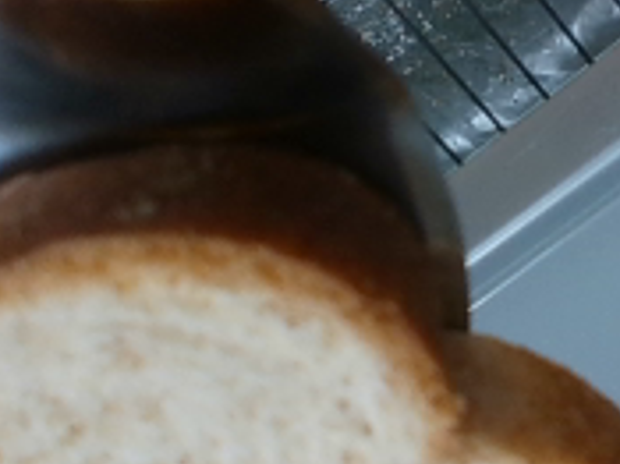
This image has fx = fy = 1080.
1. Between pixel [504, 44] and pixel [579, 295], what's closest to the camera?
pixel [579, 295]
2. Along the viewing direction, how far away is pixel [565, 104]?
around 231 mm
3. From the camera, how far is pixel [618, 129]?
around 225 mm
4. If I'm looking through this camera, how far away is pixel [483, 40]?
around 393 mm
5. i need the depth for pixel [529, 200]
around 233 mm
6. How far does the camera sit from pixel [586, 320]?
around 249 mm
7. Find the distance between pixel [504, 44] and pixel [579, 295].
around 171 mm
